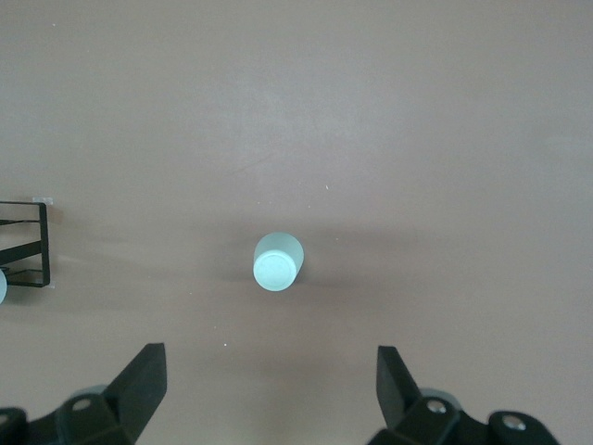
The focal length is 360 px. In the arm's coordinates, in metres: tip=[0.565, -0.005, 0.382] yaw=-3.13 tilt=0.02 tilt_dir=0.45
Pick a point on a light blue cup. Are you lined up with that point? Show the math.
Light blue cup: pixel (279, 255)
Going straight down, the gripper lands at: (294, 231)
Gap right in the picture ≈ -0.018 m
Gap up in the picture ≈ -0.019 m
Picture right, in the arm's axes = (cos(yaw), sin(yaw)) = (cos(-3.13), sin(-3.13)) = (-1.000, -0.012)
Picture up, in the arm's axes = (-sin(yaw), cos(yaw)) = (0.012, -1.000)
Move = gap right × picture right + gap up × picture up = -0.018 × (-1.000, -0.012) + (-0.019) × (0.012, -1.000) = (0.018, 0.019) m
New position = tip + move = (0.565, -0.005) + (0.018, 0.019) = (0.583, 0.014) m
Distance to move = √(0.018² + 0.019²) = 0.026 m
Lined up (within 0.02 m)? 0.026 ≥ 0.02, so no
